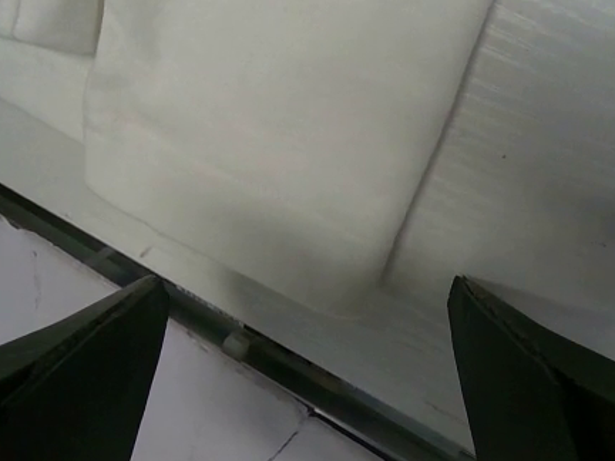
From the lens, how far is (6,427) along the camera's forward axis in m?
0.078

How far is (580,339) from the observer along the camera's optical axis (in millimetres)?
134

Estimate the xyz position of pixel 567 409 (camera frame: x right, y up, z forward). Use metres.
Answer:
(0.037, -0.025, 0.077)

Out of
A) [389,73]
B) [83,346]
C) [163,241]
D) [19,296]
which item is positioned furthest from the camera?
[19,296]

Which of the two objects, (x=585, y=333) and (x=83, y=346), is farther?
(x=585, y=333)

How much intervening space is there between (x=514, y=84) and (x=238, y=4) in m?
0.069

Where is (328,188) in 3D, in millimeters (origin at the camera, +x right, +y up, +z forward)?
(6, 11, 149)

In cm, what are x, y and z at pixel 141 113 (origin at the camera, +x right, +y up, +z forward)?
(-4.9, 3.5, 16.6)

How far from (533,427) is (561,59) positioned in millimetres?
73

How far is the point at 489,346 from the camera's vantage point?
0.375 feet

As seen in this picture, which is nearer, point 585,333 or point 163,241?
point 585,333

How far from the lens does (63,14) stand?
0.538ft

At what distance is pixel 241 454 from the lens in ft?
0.674

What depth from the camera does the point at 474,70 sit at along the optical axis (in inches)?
4.73

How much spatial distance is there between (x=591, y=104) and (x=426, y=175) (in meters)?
0.040

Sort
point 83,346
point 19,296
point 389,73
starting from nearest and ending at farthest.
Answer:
point 83,346 < point 389,73 < point 19,296

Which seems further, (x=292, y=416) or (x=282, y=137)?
(x=292, y=416)

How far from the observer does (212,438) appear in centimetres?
20.9

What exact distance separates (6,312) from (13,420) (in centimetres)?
17.7

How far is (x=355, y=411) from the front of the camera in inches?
7.01

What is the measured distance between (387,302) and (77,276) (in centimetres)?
11.8

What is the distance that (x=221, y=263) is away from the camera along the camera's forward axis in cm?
17.8
